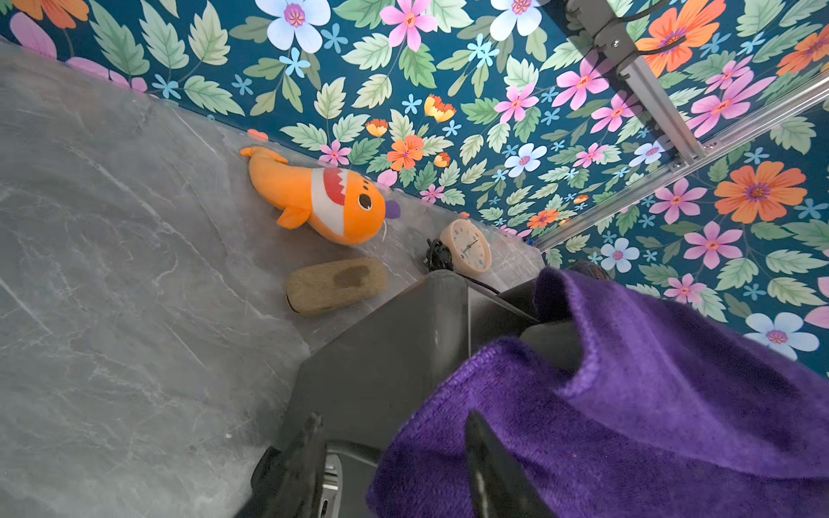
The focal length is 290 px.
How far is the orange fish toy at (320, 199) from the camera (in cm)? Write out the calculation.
Real size ≈ 19.5 cm
Opposite edges: (251, 180), (385, 218)
Size in the image = √((385 - 251)² + (218 - 180)²) = 139 px
Depth = focal length · real size / size in the image = 290 · 19.5 / 139 = 40.7 cm
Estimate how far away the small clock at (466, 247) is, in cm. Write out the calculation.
Real size ≈ 12.1 cm
Opposite edges: (455, 221), (478, 273)
Size in the image = √((478 - 455)² + (273 - 221)²) = 57 px
Depth = focal length · real size / size in the image = 290 · 12.1 / 57 = 61.6 cm
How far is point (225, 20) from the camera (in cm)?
36.3
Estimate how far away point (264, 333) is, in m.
0.36
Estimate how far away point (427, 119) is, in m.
0.52
